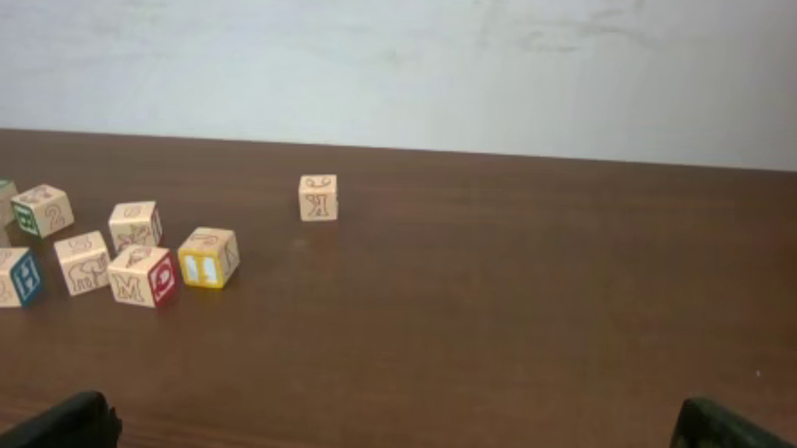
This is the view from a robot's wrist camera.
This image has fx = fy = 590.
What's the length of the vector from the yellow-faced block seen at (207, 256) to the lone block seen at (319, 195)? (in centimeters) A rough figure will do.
12 centimeters

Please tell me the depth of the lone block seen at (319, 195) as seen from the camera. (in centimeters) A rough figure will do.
48 centimeters

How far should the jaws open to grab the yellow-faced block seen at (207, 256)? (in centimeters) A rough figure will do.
4 centimeters

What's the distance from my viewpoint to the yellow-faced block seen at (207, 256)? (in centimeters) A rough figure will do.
40 centimeters

